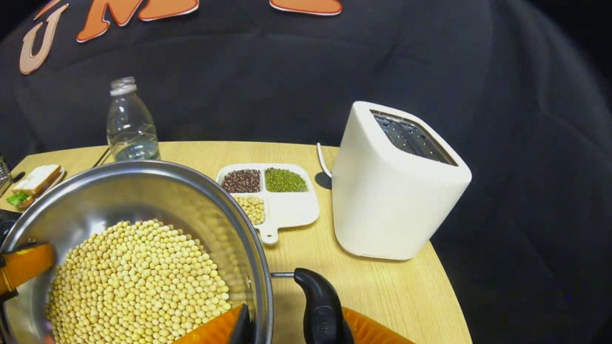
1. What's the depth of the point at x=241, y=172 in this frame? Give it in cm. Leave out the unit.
42.3
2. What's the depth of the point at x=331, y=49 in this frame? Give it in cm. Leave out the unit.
50.9
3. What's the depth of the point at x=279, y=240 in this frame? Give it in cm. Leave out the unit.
30.8
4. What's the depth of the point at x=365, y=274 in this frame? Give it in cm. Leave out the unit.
27.4
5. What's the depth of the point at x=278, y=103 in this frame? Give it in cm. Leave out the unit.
58.2
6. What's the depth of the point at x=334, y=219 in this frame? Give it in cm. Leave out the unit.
32.7
